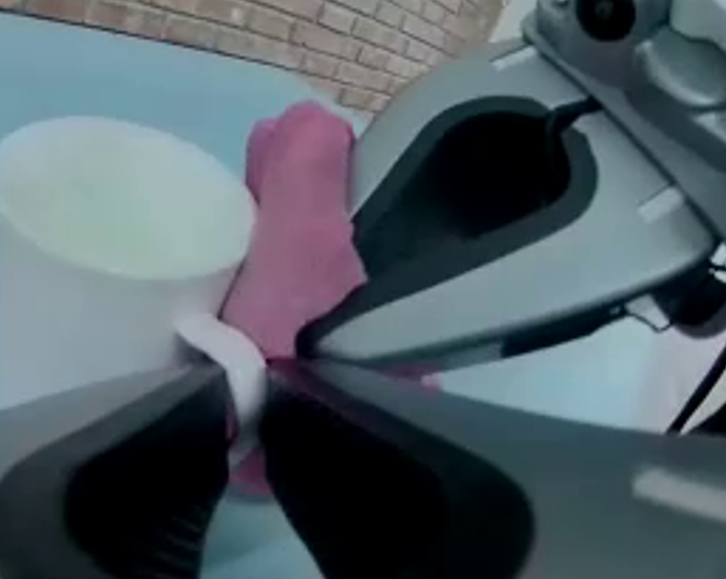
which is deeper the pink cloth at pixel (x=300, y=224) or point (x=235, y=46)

point (x=235, y=46)

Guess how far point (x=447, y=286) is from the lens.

approx. 102 mm

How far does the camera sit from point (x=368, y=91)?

approx. 1064 mm

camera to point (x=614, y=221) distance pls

approx. 98 mm

